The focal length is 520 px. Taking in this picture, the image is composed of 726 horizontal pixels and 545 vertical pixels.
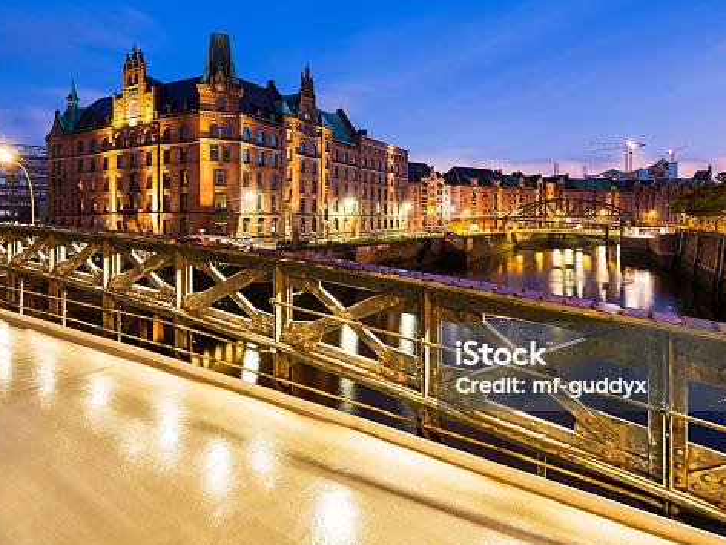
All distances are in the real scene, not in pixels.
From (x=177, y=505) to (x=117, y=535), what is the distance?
1.55 feet

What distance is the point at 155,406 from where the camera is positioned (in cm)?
599

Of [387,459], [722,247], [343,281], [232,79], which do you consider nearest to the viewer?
[387,459]

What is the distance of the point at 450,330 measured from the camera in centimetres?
2905

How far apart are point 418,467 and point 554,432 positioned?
121 cm

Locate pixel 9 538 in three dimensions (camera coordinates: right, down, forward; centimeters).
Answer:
(-241, 181, 353)

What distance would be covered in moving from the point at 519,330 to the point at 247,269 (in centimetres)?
336

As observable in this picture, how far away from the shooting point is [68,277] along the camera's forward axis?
1003 cm

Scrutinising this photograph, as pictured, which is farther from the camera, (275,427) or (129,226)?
(129,226)

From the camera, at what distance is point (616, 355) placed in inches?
158

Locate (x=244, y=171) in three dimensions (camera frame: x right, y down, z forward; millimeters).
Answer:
(-15988, -13686, 69379)

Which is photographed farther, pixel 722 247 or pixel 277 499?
pixel 722 247

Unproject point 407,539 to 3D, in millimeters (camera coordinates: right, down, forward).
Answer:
(306, 1850, 3637)

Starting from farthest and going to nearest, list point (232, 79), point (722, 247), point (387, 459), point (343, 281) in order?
1. point (232, 79)
2. point (722, 247)
3. point (343, 281)
4. point (387, 459)

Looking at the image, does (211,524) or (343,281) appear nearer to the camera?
(211,524)

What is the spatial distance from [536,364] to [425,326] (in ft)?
3.36

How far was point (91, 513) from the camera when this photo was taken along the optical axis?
3846 mm

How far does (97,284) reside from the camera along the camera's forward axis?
9272 millimetres

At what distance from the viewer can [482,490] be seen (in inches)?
168

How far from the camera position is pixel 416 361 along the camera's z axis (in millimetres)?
5308

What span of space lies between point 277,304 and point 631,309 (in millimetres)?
3760

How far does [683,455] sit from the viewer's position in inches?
149

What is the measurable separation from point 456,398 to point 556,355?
1.06 metres
